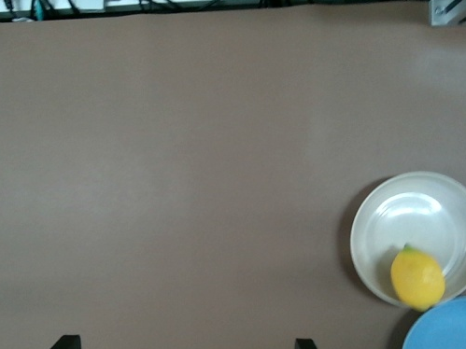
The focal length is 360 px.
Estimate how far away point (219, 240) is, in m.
0.557
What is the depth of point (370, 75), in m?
0.541
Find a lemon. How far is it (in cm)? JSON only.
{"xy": [416, 275], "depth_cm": 49.3}
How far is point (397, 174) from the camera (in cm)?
54.6
